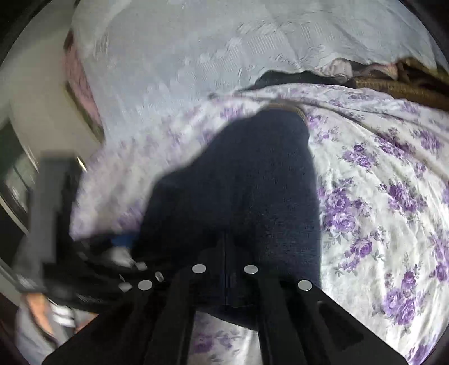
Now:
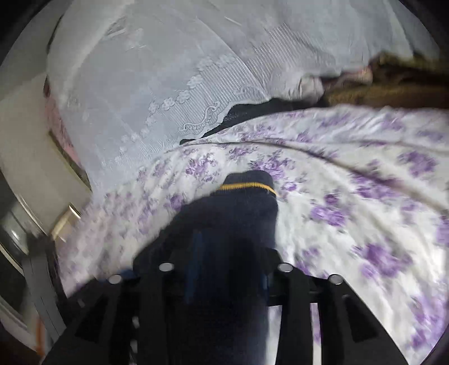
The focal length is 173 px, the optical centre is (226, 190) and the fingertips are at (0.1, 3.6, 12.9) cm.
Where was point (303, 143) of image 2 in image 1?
[335, 106]
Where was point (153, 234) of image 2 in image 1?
[183, 160]
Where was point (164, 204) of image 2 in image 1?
[196, 137]
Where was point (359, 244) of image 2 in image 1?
[383, 183]
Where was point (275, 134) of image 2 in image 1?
[309, 96]
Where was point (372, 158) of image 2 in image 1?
[392, 126]
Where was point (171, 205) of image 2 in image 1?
[204, 137]
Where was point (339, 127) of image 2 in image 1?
[366, 101]
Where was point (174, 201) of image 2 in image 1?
[207, 134]
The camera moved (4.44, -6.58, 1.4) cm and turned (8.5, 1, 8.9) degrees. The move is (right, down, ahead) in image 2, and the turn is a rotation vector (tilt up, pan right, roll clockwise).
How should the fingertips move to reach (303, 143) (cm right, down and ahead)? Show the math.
In image 1: (335, 106)
Lens distortion: too large to triangulate
Depth ≈ 24.1 cm
Right of the camera ≈ 11.8 cm
Down from the camera ≈ -7.2 cm
Offset = (right, down, depth) − fingertips = (11.8, -7.2, 24.1) − (0.1, 3.6, 12.9) = (11.7, -10.8, 11.2) cm
Between the fingers? no
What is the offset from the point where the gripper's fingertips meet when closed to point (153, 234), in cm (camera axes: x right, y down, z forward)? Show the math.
In image 1: (183, 160)
Lens distortion: too large to triangulate
Depth ≈ 26.2 cm
Right of the camera ≈ -12.2 cm
Down from the camera ≈ 7.3 cm
Offset = (right, down, depth) − fingertips = (-12.2, 7.3, 26.2) − (0.1, 3.6, 12.9) = (-12.3, 3.7, 13.3) cm
Between the fingers? no
